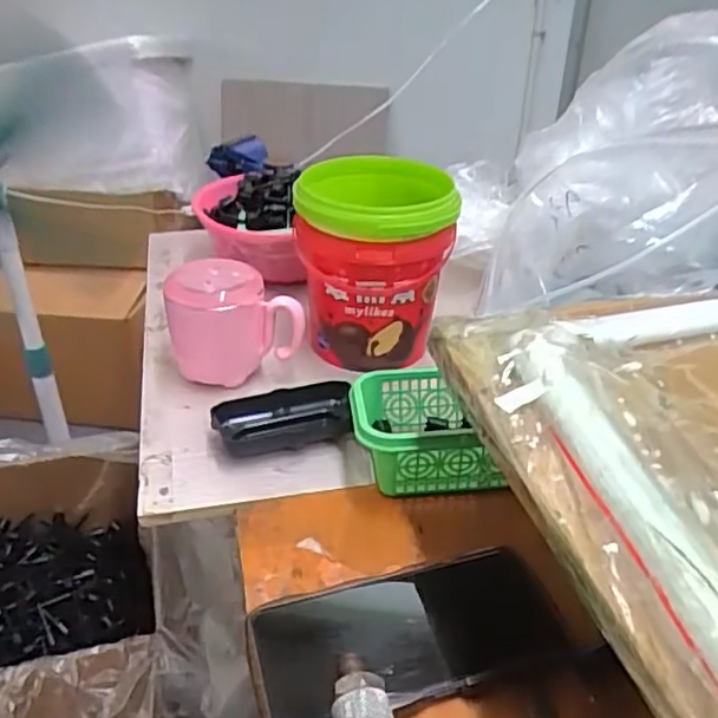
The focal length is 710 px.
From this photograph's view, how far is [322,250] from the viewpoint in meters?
0.557

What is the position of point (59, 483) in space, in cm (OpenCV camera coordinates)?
(-38.8, 16.1, 91.5)

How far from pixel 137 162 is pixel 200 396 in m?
1.193

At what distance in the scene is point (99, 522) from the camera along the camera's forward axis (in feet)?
3.172

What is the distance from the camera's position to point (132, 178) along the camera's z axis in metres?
1.627

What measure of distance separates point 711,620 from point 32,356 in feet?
3.734

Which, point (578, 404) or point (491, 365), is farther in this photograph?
point (491, 365)

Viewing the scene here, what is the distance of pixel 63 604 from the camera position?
2.752 feet

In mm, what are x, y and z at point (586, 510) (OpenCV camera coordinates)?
(92, 61, 285)

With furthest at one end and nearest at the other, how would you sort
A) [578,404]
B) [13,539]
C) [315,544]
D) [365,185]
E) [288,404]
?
[13,539] → [365,185] → [288,404] → [315,544] → [578,404]

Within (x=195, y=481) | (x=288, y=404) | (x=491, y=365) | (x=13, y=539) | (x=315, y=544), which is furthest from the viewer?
(x=13, y=539)

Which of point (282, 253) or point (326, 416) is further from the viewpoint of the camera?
point (282, 253)

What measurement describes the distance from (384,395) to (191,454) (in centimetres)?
14.9

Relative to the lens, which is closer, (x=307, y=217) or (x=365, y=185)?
(x=307, y=217)

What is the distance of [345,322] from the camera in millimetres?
593

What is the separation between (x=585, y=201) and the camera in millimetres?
648

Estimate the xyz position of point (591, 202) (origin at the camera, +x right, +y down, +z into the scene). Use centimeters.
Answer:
(21.3, -14.4, 64.8)

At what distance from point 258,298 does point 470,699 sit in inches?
12.88

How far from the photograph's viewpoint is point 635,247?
1.466 ft

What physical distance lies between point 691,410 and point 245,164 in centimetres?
71.1

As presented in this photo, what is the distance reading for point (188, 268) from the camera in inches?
22.40

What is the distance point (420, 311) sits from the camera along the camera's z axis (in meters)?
0.600

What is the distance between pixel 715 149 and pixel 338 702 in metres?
0.492
